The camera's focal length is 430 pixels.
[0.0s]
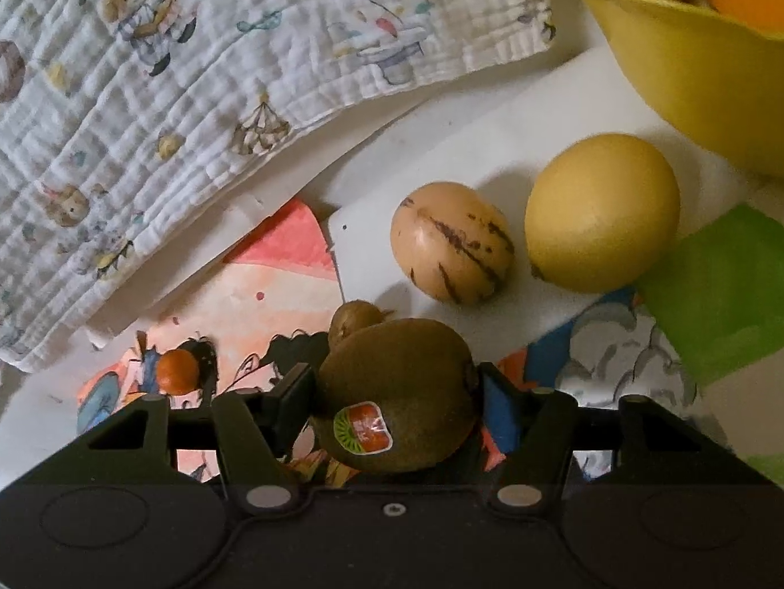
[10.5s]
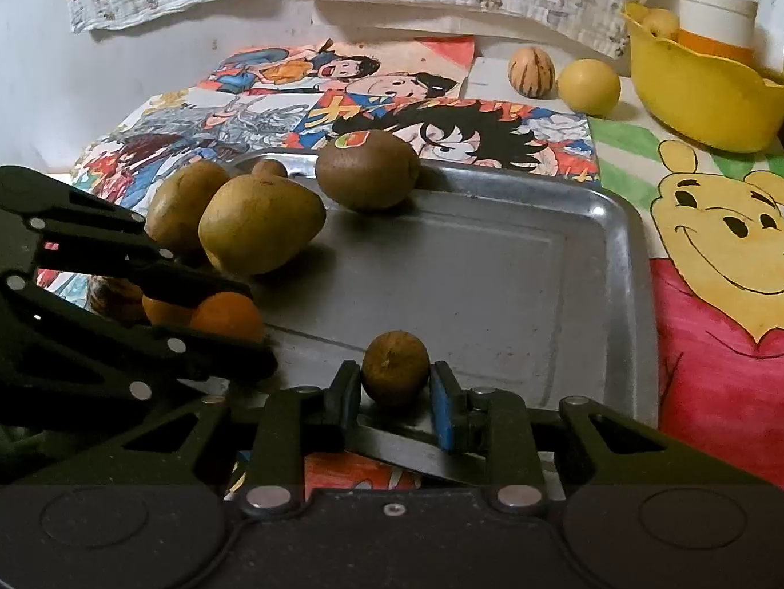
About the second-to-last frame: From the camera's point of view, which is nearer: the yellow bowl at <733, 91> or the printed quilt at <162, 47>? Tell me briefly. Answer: The yellow bowl, it seems.
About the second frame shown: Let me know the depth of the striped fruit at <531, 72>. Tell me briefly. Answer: Roughly 37.3 centimetres from the viewpoint.
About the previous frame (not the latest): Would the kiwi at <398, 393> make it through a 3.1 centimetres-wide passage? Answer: no
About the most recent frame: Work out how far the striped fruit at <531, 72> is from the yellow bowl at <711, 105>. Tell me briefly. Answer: Straight line: 17.9 centimetres.
